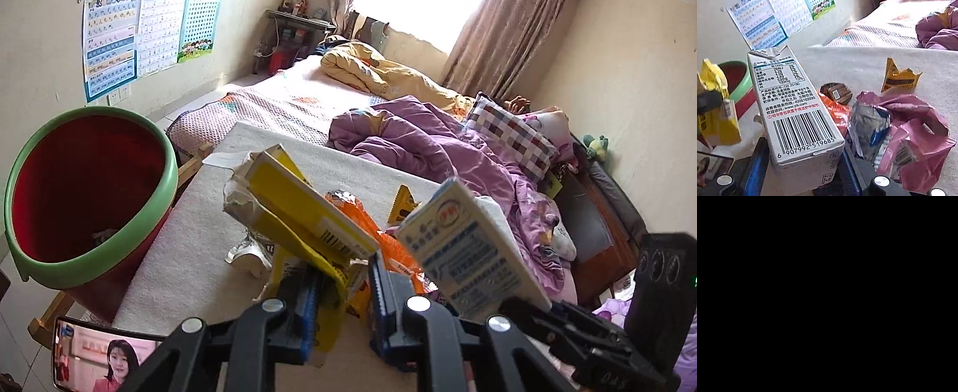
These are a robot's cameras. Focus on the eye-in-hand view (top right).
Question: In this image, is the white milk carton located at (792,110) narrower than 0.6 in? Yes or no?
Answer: No

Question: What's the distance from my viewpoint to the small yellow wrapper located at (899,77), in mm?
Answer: 261 mm

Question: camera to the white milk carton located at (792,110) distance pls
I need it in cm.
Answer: 11 cm

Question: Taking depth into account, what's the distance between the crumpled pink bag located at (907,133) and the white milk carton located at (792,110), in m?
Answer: 0.12 m

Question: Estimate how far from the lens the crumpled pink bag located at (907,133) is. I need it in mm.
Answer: 163 mm

